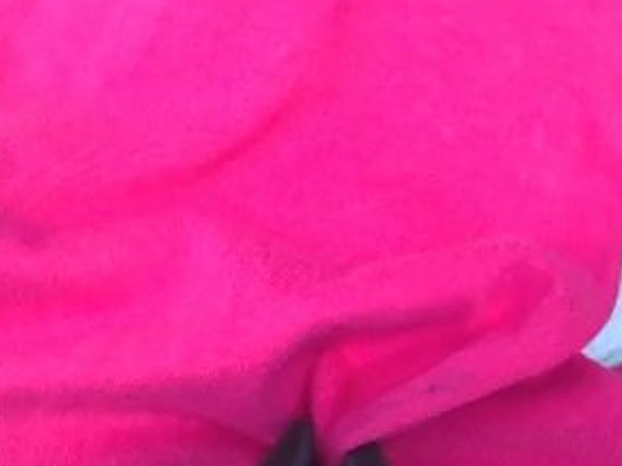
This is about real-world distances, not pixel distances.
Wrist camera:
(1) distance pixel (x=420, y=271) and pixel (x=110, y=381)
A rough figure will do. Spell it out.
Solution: Fifty-eight millimetres.
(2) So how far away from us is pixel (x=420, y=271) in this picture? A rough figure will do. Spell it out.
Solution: One hundred fifty-five millimetres.
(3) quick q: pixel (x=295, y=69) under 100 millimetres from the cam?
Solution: No.
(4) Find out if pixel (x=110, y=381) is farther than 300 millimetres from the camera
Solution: No.
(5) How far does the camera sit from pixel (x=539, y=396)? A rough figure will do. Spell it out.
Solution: One hundred forty-eight millimetres.
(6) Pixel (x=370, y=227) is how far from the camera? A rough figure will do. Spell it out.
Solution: One hundred sixty-five millimetres.
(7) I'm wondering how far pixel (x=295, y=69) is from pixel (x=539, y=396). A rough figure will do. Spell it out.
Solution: Seventy-seven millimetres.
